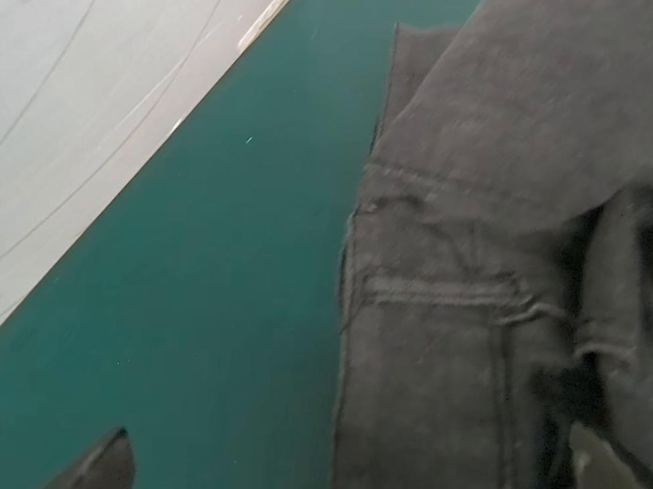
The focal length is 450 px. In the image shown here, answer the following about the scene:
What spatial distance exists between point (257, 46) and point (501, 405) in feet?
1.190

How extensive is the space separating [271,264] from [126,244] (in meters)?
0.098

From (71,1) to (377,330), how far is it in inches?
10.94

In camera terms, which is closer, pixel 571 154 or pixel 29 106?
pixel 571 154

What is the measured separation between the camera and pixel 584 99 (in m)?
0.114

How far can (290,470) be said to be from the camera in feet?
0.617

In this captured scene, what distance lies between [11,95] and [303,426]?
0.241 meters

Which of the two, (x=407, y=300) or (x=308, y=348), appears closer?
(x=407, y=300)

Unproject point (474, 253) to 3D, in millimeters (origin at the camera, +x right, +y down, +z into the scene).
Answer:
(47, 2, 140)

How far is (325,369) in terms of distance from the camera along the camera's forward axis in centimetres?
20.9

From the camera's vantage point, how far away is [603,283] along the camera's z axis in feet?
0.374

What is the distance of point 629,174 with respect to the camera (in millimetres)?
114

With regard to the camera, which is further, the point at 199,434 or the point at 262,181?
the point at 262,181

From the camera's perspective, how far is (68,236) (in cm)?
31.9

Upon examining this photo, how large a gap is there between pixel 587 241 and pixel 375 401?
77mm

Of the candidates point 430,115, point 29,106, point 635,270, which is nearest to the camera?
point 635,270

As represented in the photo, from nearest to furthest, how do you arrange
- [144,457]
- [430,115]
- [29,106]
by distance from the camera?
[430,115], [144,457], [29,106]

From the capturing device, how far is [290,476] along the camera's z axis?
187 mm

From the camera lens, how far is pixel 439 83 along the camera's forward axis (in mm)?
136

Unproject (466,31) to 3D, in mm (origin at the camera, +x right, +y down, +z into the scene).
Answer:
(44, -62, 133)

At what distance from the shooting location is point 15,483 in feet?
0.694

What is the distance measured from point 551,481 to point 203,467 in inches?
5.46

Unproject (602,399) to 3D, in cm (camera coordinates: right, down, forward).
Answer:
(7.1, 3.7, 11.4)
